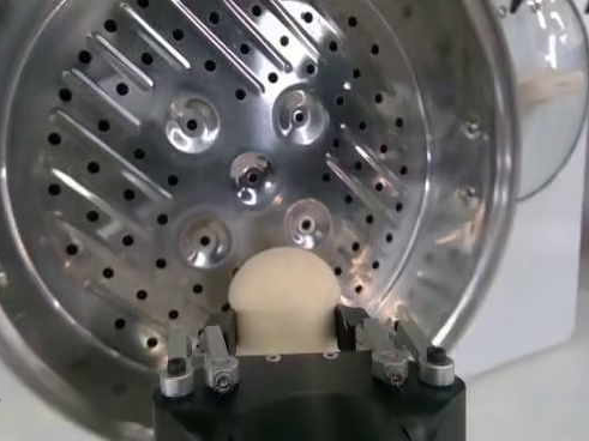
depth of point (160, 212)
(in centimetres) 24.1 centimetres
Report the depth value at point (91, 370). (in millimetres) 213 millimetres
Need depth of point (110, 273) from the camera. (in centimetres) 24.0 centimetres
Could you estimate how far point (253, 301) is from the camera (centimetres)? 22.1 centimetres
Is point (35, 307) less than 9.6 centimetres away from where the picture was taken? no
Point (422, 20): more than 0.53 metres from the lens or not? no
